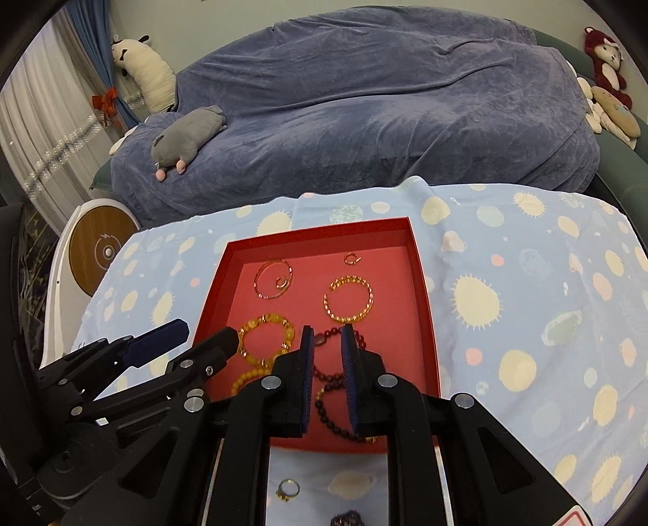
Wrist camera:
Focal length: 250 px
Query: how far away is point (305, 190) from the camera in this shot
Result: 84.9 centimeters
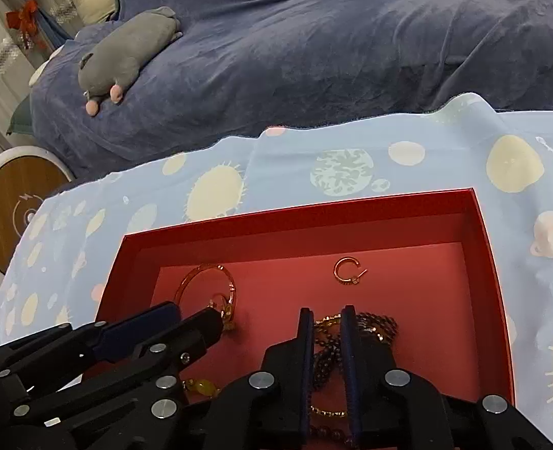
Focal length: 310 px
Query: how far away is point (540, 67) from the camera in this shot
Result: 43.0 centimeters
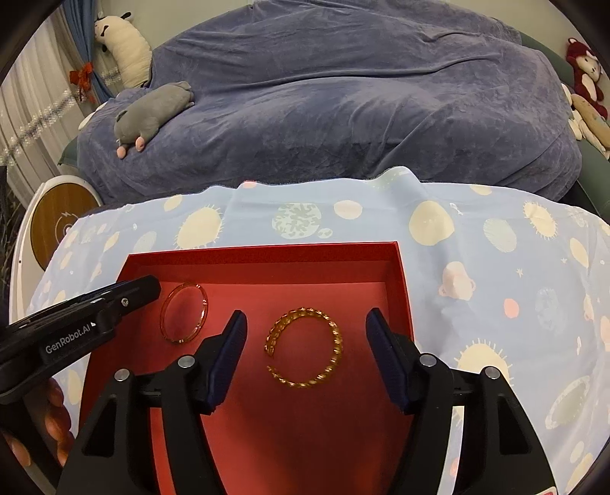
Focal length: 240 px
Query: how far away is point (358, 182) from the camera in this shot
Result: 25.9 centimeters
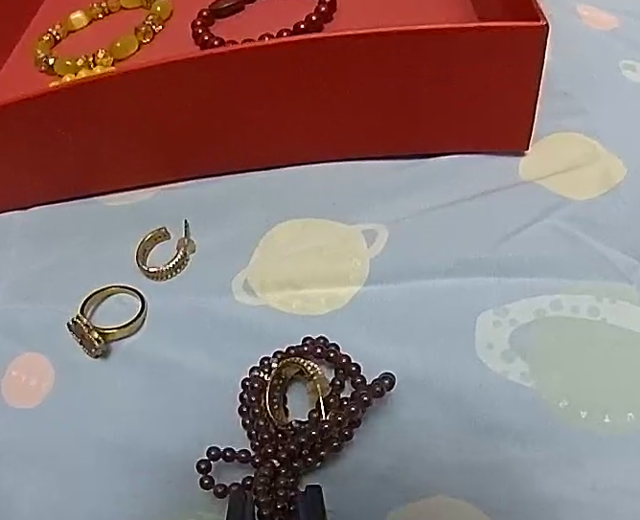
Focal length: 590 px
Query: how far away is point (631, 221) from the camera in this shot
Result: 16.0 centimeters
